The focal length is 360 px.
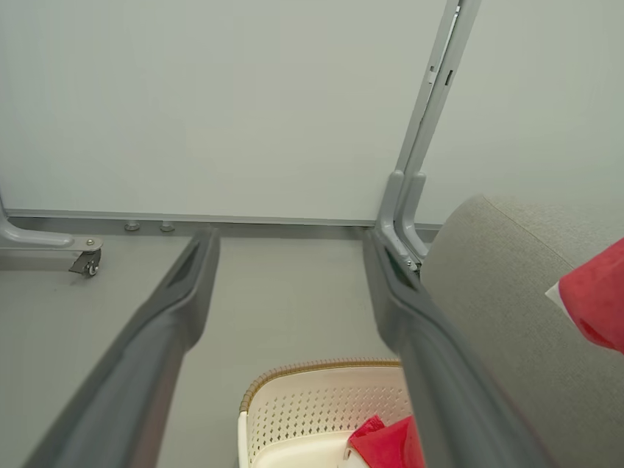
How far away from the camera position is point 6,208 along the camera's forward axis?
75.3 centimetres

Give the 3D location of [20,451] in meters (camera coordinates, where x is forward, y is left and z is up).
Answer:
(0.459, 0.404, -0.304)

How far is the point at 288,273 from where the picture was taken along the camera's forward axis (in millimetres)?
895

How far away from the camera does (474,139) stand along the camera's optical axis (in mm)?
966

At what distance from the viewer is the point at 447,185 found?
102.7 centimetres

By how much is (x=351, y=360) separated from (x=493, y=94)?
29.99 inches

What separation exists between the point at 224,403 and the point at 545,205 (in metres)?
0.618

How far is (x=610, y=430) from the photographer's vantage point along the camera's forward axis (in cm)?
40.8

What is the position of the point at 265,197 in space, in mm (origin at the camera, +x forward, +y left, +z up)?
(912, 119, 95)

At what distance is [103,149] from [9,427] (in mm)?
540

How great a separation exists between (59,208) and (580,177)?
1.441 metres

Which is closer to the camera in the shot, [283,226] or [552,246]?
[552,246]

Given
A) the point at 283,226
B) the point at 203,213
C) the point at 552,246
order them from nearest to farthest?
1. the point at 552,246
2. the point at 203,213
3. the point at 283,226

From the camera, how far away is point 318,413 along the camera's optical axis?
54.5 centimetres

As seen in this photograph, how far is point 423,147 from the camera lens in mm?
942

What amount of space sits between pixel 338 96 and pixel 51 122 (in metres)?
0.616

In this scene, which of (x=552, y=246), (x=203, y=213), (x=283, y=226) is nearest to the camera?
(x=552, y=246)

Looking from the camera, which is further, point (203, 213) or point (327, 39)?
point (203, 213)

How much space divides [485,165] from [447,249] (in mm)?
445

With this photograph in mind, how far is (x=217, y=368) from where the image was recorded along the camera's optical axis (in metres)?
0.639

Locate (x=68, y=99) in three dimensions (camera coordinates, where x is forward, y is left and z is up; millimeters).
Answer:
(670, 491, 272)

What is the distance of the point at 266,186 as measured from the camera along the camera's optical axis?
895 mm

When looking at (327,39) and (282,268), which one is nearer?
(327,39)
